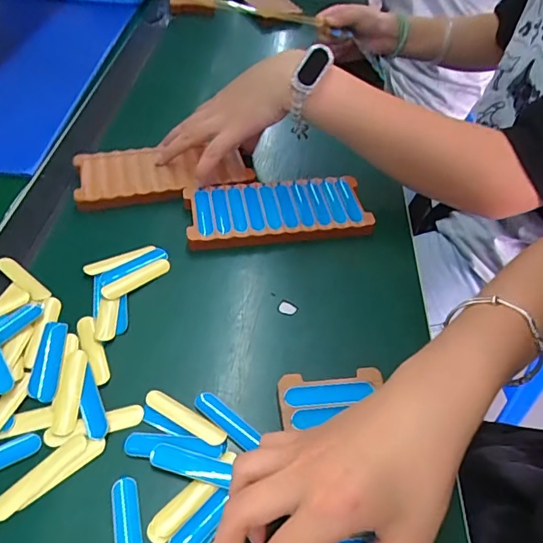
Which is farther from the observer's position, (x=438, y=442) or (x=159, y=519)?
(x=159, y=519)

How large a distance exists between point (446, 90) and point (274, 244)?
0.722 meters

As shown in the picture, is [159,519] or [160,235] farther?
[160,235]

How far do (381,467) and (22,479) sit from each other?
0.716 feet

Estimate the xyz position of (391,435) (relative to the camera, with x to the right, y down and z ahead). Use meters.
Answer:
(0.060, 0.082, 0.232)

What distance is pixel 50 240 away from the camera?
41.1 centimetres

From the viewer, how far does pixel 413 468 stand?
0.224m

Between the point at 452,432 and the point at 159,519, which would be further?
the point at 159,519

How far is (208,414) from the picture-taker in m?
0.318

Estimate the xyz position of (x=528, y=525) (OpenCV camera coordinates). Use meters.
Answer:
(0.191, 0.188, 0.346)

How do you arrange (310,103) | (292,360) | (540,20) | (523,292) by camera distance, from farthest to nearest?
1. (540,20)
2. (310,103)
3. (292,360)
4. (523,292)

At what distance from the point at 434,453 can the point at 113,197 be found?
350 mm

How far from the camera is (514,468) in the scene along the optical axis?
1.356 feet

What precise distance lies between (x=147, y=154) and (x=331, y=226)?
209 mm

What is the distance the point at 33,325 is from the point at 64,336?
2.5cm

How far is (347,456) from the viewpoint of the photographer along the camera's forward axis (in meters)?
0.228

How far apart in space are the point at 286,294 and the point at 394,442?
18.3cm

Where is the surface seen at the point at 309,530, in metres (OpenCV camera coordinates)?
(0.017, 0.117, 0.209)

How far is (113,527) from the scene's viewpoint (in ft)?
0.886

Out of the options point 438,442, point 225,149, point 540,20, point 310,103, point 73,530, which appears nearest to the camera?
point 438,442

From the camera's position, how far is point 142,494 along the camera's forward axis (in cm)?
28.2

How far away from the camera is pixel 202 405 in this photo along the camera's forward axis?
1.054ft

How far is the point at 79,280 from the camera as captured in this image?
1.269 ft
